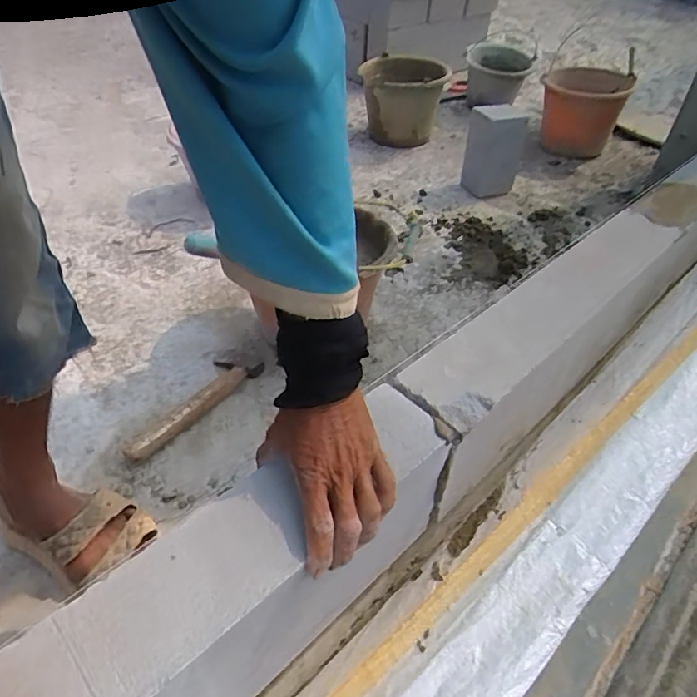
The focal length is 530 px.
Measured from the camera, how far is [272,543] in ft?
1.453

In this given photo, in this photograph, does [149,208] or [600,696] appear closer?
[600,696]

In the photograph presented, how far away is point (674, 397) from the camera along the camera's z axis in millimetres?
659

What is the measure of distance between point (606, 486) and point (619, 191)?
1105 mm

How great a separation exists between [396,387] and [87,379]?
1.891ft

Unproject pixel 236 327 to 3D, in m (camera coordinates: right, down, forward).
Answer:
(-0.210, -0.040, 0.993)

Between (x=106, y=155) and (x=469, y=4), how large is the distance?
4.630 ft

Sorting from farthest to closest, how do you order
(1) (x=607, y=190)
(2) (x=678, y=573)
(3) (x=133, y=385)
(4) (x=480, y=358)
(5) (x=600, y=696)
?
(1) (x=607, y=190)
(2) (x=678, y=573)
(5) (x=600, y=696)
(3) (x=133, y=385)
(4) (x=480, y=358)

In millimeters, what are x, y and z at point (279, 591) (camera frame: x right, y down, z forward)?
(-55, 196, 427)

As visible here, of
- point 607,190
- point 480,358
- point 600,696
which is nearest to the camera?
point 480,358

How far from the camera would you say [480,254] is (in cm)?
115.0

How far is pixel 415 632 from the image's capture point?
0.557m

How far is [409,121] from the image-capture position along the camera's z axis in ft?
4.978

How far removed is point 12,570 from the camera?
2.143 feet

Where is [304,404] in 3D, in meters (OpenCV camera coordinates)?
(-0.038, 0.048, 0.452)

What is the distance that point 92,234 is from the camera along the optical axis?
1.203m

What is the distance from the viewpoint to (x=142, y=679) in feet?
1.210

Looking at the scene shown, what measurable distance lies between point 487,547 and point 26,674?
1.439 feet

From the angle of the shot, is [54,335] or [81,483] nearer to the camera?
[54,335]

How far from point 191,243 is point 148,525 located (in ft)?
1.240

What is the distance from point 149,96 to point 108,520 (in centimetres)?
157.0

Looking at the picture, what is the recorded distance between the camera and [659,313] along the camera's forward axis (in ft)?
3.083

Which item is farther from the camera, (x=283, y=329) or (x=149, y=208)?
(x=149, y=208)
